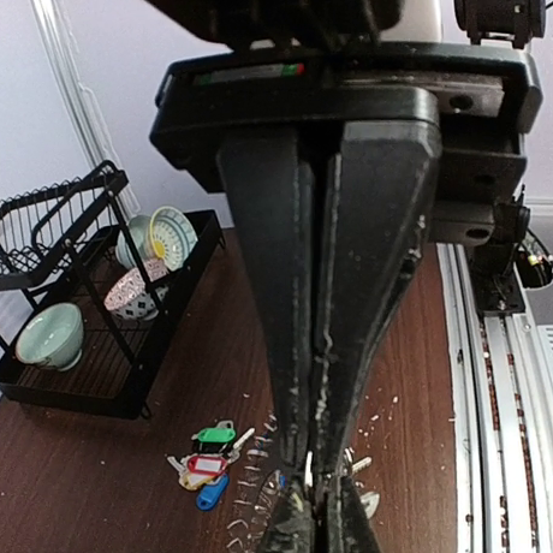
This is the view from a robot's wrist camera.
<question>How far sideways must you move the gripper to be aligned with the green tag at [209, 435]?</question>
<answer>12.7 cm to the left, roughly.</answer>
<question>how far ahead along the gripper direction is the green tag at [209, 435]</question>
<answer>Roughly 25.6 cm ahead of the tips.</answer>
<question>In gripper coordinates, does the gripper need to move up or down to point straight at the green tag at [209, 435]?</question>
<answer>Shift down.</answer>
